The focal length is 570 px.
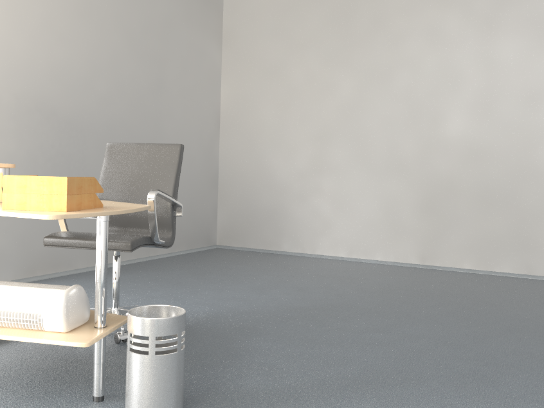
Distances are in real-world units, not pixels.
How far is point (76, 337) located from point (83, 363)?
633 mm

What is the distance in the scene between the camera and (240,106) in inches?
262

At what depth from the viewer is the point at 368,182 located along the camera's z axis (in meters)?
6.01

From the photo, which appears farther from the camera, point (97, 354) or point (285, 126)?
point (285, 126)

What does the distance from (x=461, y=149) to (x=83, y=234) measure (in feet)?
12.9

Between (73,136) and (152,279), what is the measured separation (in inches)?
53.8

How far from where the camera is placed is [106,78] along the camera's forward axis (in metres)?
5.06

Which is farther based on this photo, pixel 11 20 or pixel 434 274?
pixel 434 274

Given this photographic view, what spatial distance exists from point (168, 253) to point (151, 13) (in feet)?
8.01

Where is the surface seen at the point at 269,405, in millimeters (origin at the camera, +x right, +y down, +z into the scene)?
(-11, 766, 2188)

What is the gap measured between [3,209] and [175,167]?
145cm

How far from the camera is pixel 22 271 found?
4.38 metres

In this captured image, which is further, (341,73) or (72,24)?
(341,73)

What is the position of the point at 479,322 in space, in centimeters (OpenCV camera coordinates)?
(129, 74, 357)

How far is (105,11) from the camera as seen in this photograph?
5003 mm

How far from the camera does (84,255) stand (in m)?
4.94

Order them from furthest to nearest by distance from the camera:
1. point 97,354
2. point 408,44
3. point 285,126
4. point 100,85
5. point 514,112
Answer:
point 285,126
point 408,44
point 514,112
point 100,85
point 97,354

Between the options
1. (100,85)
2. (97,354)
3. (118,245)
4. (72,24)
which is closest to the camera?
(97,354)

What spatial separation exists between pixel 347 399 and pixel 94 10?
403 centimetres

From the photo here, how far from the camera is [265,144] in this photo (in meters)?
6.53

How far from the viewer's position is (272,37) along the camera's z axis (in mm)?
6450

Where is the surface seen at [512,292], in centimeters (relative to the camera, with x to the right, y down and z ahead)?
(194, 71, 462)

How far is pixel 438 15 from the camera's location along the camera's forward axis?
563 centimetres
